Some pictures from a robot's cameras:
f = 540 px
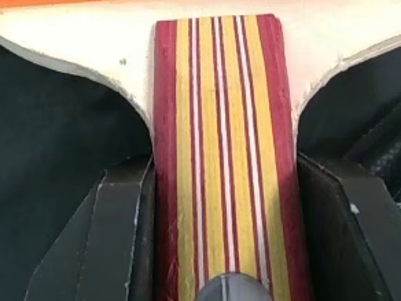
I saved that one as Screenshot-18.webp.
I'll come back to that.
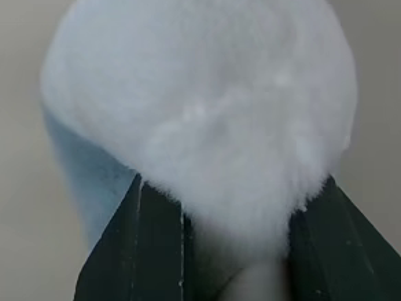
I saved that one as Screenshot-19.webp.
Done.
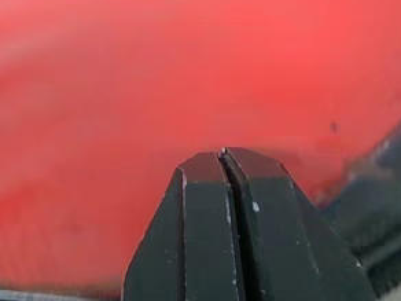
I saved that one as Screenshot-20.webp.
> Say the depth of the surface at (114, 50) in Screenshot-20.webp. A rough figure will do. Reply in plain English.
It's 0.13 m away.
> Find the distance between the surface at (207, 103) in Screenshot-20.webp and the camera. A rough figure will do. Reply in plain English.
It's 0.12 m away.
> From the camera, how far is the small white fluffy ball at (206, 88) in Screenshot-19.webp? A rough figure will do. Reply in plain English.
0.07 m from the camera.
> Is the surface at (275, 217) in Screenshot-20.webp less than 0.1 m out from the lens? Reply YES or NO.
YES.
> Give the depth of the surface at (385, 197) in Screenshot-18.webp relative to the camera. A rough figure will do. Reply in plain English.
0.07 m from the camera.
